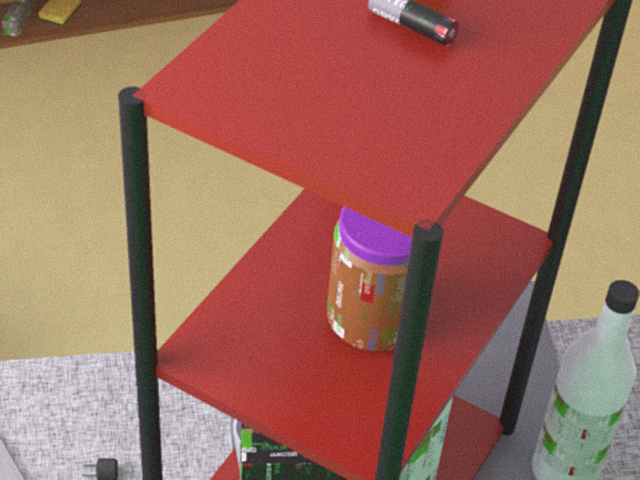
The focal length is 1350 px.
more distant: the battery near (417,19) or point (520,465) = point (520,465)
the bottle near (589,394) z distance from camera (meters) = 1.37
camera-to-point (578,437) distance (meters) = 1.42
